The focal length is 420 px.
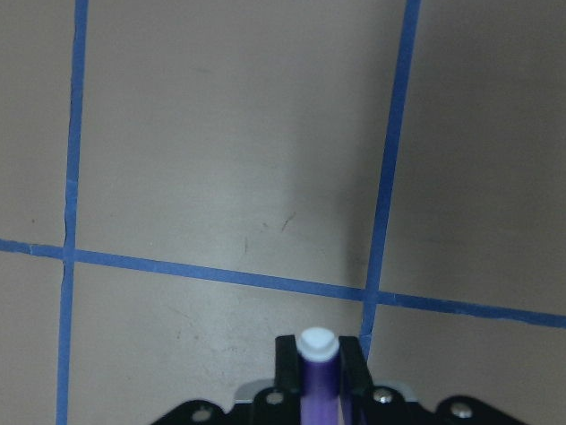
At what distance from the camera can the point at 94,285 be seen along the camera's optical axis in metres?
0.34

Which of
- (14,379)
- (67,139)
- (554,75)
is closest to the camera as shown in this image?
(554,75)

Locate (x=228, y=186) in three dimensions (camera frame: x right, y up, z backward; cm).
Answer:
(-4.2, 2.0, -31.9)

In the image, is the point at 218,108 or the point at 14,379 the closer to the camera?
the point at 218,108

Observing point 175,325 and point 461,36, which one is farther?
point 175,325

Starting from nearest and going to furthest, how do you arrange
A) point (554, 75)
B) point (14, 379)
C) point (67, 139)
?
1. point (554, 75)
2. point (67, 139)
3. point (14, 379)

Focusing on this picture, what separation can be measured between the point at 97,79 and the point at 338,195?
0.667 ft

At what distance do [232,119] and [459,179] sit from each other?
0.571 feet

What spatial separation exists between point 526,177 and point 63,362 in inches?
15.56

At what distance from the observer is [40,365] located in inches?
13.82

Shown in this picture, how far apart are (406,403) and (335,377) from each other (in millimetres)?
30

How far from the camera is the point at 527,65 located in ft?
0.96

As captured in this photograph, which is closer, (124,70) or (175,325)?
(124,70)

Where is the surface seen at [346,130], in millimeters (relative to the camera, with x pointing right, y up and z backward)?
(47, 61, -306)

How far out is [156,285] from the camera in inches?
13.13

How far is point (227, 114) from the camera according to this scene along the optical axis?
0.31 m

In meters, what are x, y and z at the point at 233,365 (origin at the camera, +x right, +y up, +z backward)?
(-0.040, -0.124, -0.337)

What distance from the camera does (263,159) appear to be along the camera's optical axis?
0.31 metres

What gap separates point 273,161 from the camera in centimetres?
31.4

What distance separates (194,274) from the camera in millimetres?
330

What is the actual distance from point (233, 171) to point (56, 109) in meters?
0.14

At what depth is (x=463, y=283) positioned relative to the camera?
0.32 metres

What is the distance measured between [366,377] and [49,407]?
344mm
